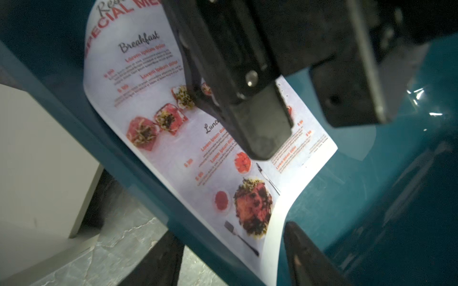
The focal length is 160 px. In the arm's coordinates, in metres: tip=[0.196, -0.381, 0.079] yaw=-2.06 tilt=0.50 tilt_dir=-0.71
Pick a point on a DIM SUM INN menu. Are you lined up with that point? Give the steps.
DIM SUM INN menu: at (239, 193)
Where the gripper would land: (227, 213)
Gap right in the image: about 0.010 m
Gap up in the image: about 0.013 m
Image right, in the arm's axes = (cos(yaw), sin(yaw)) = (cos(-2.06), sin(-2.06)) = (-0.470, -0.883)
Image up, in the arm's axes = (-sin(yaw), cos(yaw)) = (0.883, -0.470)
Move = gap right * image right + gap up * image up = 0.010 * (-0.470, -0.883) + 0.013 * (0.883, -0.470) = (0.007, -0.015) m
New position = tip + move = (0.196, -0.381) + (0.007, -0.015) = (0.203, -0.396) m
Distance to move = sqrt(0.007^2 + (-0.015)^2) = 0.017 m
Lined up (within 0.02 m)? 0.017 < 0.02, so yes
